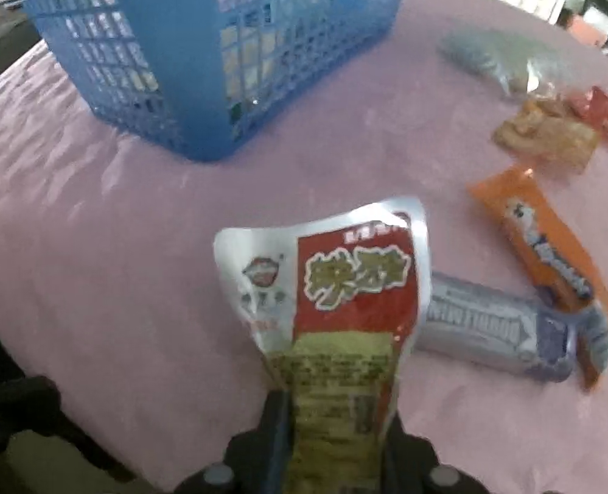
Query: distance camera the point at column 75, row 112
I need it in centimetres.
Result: 23.4 cm
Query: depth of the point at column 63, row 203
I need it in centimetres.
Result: 18.2 cm
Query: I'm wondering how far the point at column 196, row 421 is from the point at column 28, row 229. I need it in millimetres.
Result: 155 mm
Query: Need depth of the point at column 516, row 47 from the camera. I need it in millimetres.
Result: 211 mm
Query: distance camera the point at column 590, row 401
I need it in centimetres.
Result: 11.6 cm
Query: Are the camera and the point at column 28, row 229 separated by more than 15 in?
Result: No
